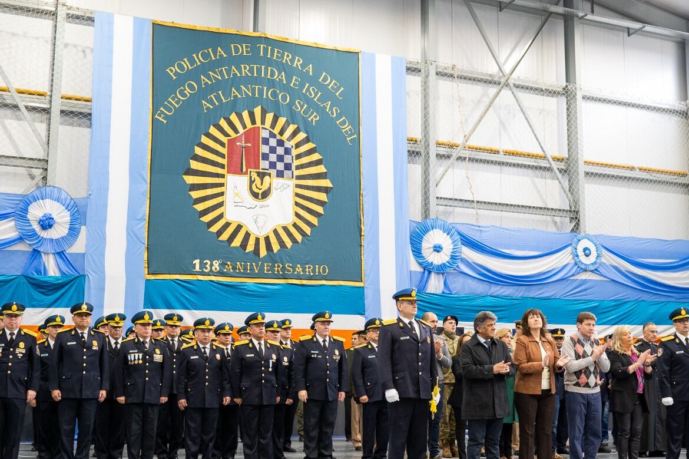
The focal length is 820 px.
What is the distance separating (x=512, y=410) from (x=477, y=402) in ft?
7.96

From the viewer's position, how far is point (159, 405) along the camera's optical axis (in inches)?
331

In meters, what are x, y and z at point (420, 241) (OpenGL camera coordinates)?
(1.40, -0.22, -15.05)

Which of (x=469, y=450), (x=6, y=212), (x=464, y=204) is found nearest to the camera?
(x=469, y=450)

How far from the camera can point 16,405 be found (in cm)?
767

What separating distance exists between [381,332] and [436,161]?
9.47 m

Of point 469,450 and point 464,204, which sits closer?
point 469,450

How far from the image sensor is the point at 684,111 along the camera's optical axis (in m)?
19.0

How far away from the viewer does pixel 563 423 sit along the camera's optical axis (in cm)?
1052

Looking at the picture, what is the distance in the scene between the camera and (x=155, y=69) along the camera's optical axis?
1374cm

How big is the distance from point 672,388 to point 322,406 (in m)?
3.65

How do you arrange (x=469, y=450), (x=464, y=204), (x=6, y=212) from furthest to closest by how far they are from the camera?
(x=464, y=204) → (x=6, y=212) → (x=469, y=450)

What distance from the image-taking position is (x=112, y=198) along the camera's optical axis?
1302 cm

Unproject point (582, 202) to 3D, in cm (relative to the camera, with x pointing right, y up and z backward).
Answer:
(502, 56, -1714)

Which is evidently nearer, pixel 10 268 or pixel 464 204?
pixel 10 268

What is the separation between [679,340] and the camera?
818 centimetres

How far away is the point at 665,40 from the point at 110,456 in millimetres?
15975

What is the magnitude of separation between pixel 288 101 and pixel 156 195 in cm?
294

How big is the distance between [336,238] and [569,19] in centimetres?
784

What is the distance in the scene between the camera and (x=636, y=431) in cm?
800

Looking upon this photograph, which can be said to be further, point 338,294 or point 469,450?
point 338,294

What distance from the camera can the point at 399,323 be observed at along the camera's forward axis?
695cm

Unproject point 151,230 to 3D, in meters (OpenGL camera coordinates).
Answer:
(-3.09, -0.02, -13.18)
